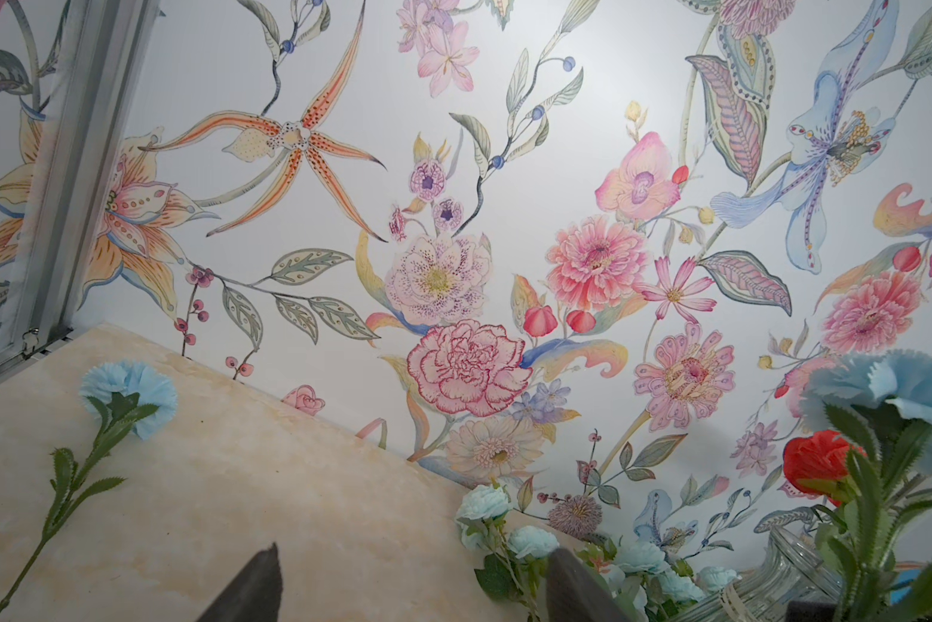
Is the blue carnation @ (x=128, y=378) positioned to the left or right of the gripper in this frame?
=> left
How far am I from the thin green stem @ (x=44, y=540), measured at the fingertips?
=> 278 mm
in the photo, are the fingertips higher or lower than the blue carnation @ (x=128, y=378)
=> lower
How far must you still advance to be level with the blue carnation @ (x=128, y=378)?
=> 224 mm
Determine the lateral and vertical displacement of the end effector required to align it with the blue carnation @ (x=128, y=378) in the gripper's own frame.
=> 238 mm to the left, 85 mm down
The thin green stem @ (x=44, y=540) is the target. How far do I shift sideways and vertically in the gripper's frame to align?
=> 226 mm to the left, 122 mm down
